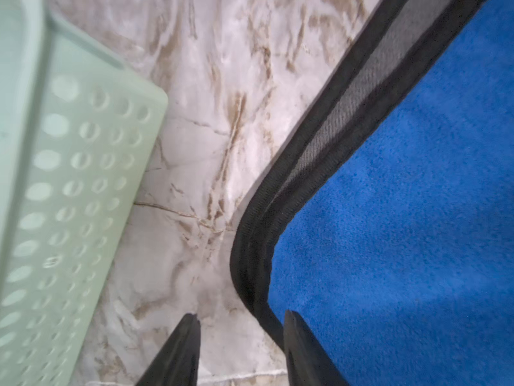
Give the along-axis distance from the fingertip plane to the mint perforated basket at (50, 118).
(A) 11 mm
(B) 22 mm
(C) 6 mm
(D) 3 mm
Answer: B
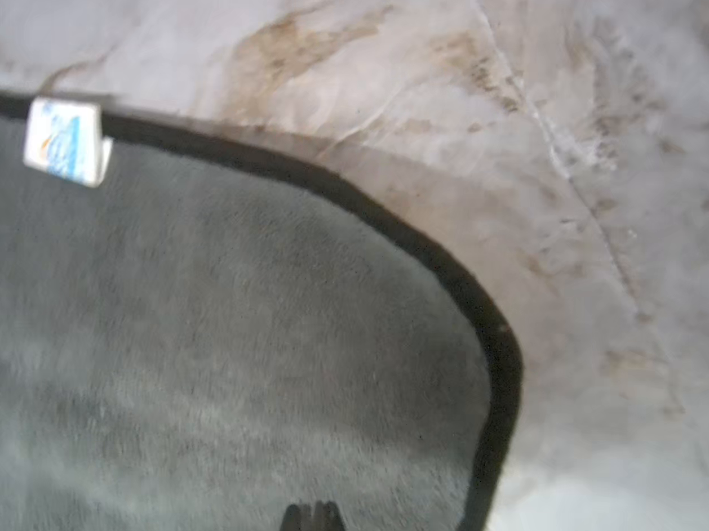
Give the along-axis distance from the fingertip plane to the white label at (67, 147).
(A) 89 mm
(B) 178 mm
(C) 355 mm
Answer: A
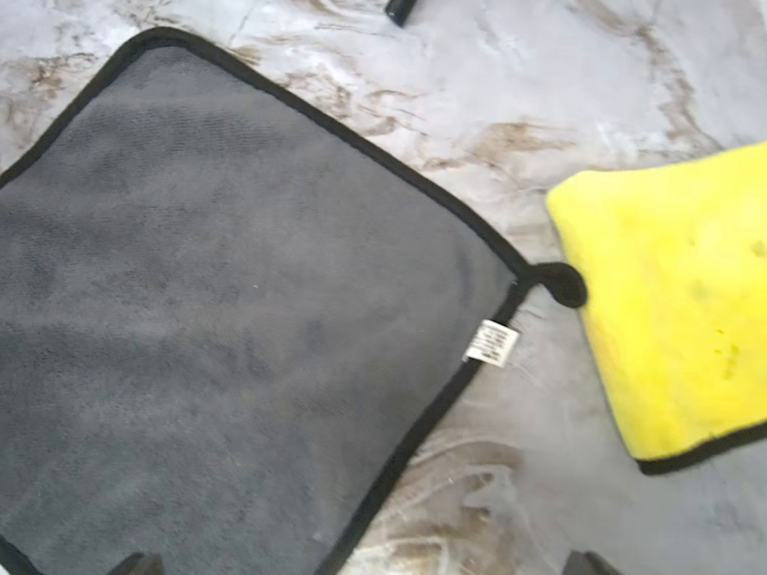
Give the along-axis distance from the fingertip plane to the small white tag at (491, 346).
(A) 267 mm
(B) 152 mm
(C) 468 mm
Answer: B
